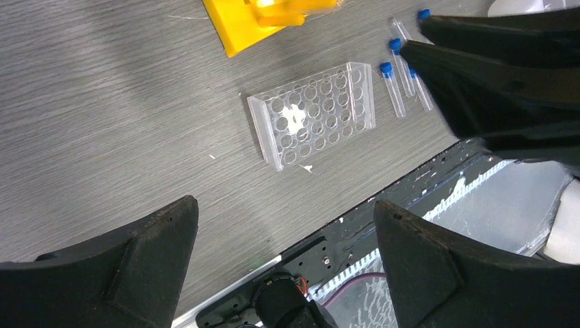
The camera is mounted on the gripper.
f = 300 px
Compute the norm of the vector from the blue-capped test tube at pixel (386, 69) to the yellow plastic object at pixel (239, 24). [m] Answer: ~0.198 metres.
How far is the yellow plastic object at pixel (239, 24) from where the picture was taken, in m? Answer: ~0.257 metres.
